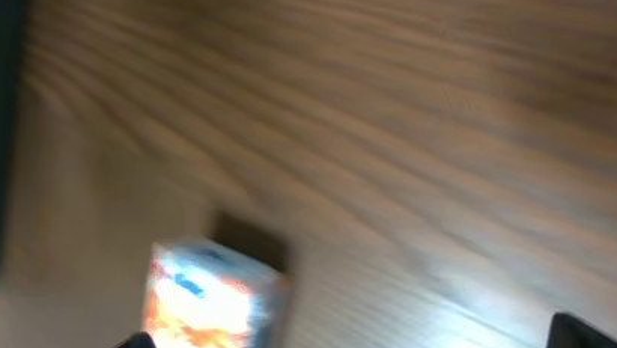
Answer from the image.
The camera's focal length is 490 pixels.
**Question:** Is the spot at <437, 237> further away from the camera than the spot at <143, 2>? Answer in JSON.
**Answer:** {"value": false}

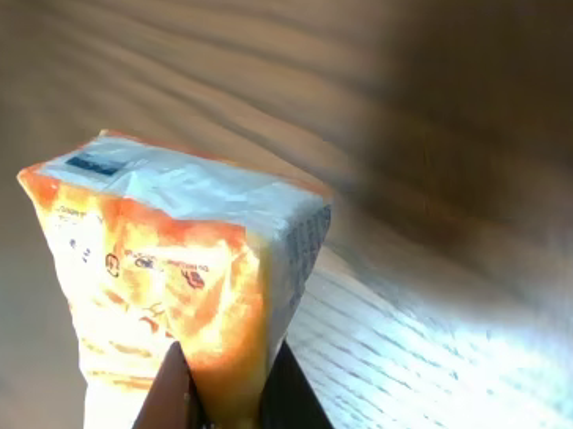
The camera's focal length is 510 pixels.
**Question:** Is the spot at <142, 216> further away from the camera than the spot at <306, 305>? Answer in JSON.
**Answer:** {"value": false}

